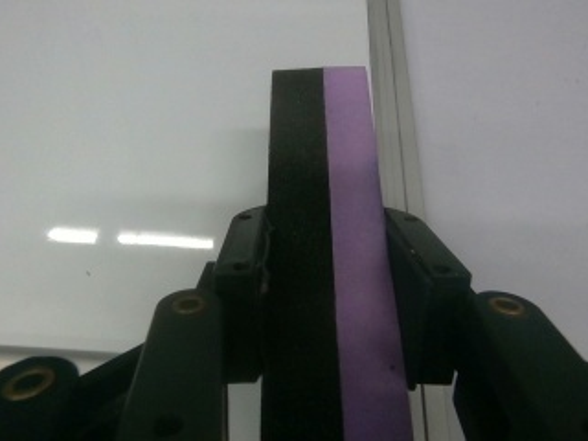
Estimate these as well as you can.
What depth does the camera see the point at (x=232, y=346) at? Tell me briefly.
It's about 76 mm away.
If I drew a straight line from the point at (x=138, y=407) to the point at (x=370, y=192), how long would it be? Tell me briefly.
Roughly 69 mm.
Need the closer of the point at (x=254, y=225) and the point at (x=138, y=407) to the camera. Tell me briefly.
The point at (x=138, y=407), by the look of it.
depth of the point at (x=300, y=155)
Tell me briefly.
Estimated at 106 mm.
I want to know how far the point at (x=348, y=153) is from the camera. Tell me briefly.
The camera is 106 mm from the point at (x=348, y=153).
